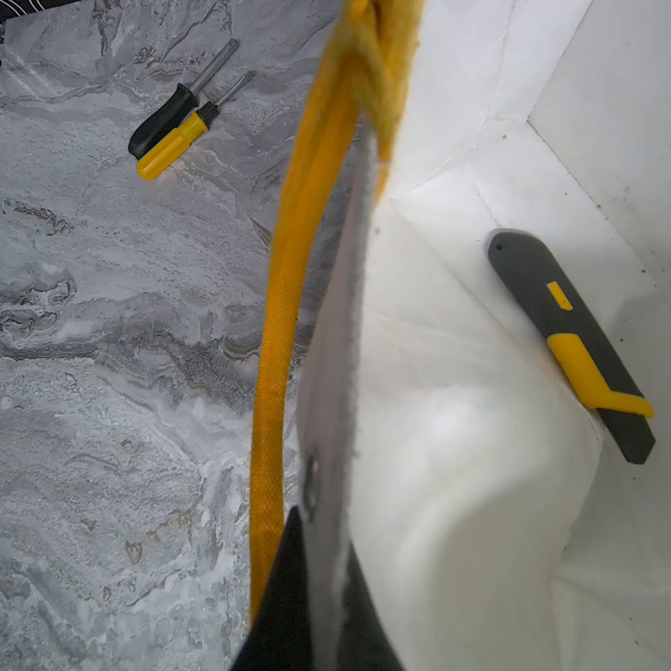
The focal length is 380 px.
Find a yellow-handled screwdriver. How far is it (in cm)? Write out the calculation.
Location: (180, 138)
Opposite edges: (140, 175), (253, 70)
Apparent size = sqrt((253 - 140)**2 + (175 - 70)**2) = 154 px
True size ~ 14.0 cm
Depth = focal length * true size / apparent size = 380 * 14.0 / 154 = 34.5 cm
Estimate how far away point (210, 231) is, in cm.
33.3
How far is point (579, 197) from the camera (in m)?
0.271
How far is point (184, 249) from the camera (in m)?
0.333
